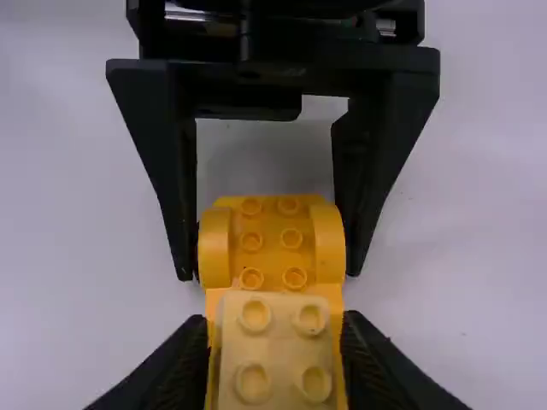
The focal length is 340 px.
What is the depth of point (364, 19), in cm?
10.8
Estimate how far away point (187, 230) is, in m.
0.125
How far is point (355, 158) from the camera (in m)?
0.132
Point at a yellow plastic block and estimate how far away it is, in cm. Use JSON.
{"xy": [272, 362], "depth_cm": 9.0}
